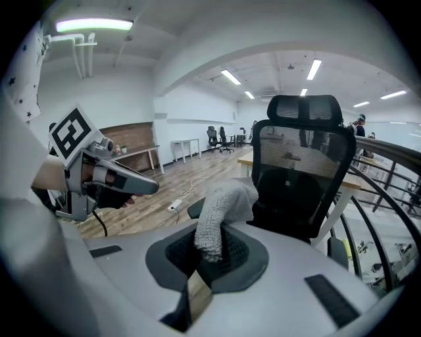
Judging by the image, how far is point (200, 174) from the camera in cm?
231.9

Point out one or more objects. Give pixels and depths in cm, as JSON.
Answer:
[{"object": "chair", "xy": [302, 172], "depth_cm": 35.9}, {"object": "cloth", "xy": [224, 207], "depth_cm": 9.6}]

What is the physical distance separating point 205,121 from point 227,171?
288.4 cm

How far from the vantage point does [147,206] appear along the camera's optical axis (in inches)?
51.63

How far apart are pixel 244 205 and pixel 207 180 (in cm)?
189.0

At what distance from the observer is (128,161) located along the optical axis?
2244mm

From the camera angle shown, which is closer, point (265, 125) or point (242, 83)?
point (265, 125)

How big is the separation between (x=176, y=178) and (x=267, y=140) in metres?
2.02

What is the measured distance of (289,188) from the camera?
15.88 inches

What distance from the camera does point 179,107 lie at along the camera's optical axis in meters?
2.93

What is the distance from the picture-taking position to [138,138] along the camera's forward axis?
2.33 m

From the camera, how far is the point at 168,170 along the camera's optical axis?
2.63 m

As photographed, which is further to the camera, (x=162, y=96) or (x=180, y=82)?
(x=162, y=96)

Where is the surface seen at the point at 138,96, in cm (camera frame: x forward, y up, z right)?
(189.9, 191.7, -189.2)

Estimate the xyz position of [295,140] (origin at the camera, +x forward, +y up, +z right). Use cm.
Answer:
(37.7, 13.9, 40.2)

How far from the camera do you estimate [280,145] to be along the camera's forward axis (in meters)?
0.43

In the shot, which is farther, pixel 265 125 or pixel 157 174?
pixel 157 174

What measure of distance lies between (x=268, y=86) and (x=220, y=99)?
2602 millimetres
